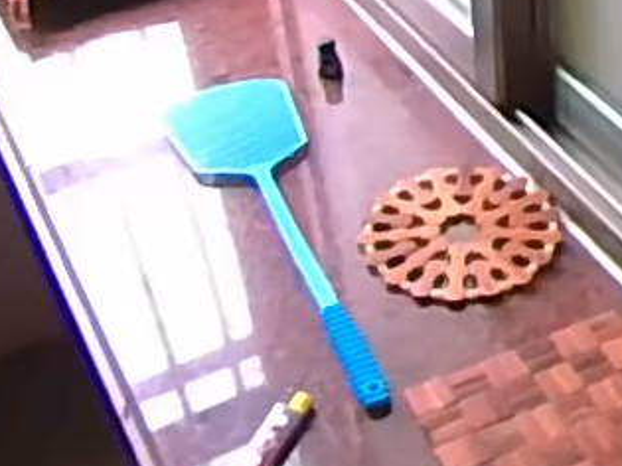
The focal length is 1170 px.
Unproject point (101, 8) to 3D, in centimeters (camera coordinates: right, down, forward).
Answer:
(-23.2, -25.6, 140.7)

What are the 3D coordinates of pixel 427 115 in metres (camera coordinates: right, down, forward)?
(0.116, -0.118, 1.171)

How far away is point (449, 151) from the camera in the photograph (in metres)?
1.131

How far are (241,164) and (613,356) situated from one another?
16.40 inches

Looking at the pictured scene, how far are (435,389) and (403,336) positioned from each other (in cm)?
6.2

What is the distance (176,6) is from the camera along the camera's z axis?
146.4 centimetres

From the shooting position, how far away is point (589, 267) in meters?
0.916

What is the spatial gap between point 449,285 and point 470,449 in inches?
6.64

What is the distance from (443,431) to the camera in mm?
822

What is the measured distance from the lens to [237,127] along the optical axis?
45.93 inches

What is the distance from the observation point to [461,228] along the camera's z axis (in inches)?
38.54

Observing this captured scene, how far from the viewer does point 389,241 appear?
98.6 cm

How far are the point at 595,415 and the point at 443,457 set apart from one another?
0.360ft

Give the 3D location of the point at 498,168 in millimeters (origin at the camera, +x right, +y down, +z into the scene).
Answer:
(165, -57, 1022)

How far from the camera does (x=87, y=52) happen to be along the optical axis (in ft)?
7.734

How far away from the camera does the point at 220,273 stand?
2584 mm
